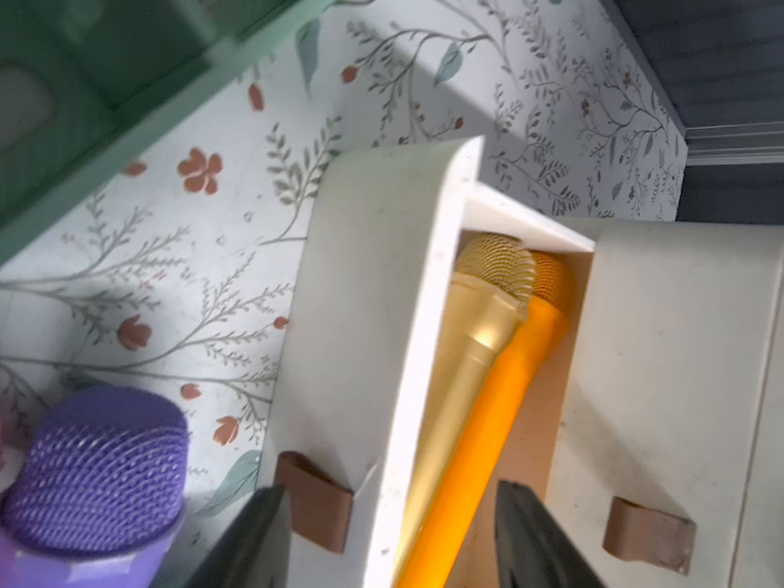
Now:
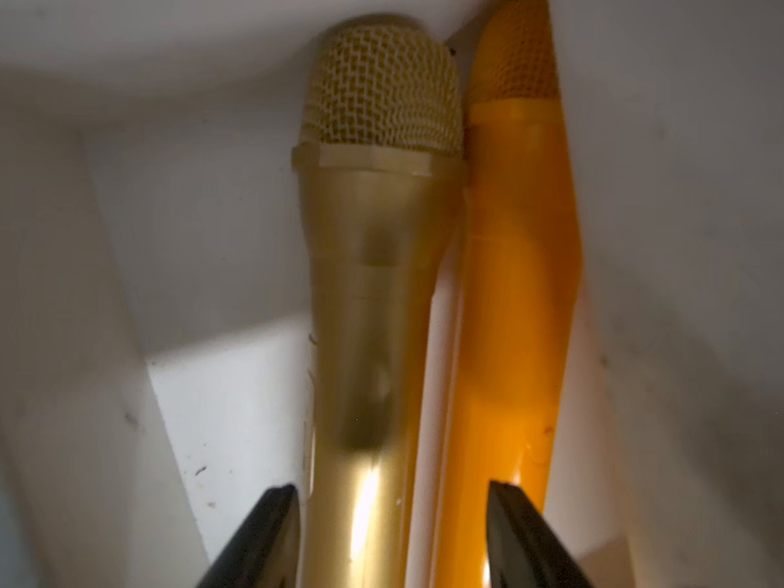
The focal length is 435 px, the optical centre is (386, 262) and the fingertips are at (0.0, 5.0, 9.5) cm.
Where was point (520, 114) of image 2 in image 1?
[541, 306]
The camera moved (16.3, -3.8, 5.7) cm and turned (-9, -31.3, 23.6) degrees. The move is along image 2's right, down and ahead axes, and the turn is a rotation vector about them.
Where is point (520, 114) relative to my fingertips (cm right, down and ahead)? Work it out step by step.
Match in image 1: (541, 306)
Lens distortion: small
With the camera's turn undone = (541, 306) rotated by (9, 31.3, -23.6) degrees = (908, 76)
Parallax in x = 908 - 520 = 388 px
Pixels from centre = 908 - 386 = 522 px
Depth = (focal length * move right - pixels from centre * move ahead) / parallax = (435 * 16.3 - 522 * 5.7) / 388 = (7090.5 - 2975.4) / 388 = 4115.1 / 388 = 10.6 cm
Right of the camera ≈ 3.3 cm
Down from the camera ≈ -3.4 cm
Offset = (right, down, depth) - fingertips = (3.3, -3.4, 10.6) - (0.0, 5.0, 9.5) = (3.3, -8.4, 1.1) cm
Between the fingers? no
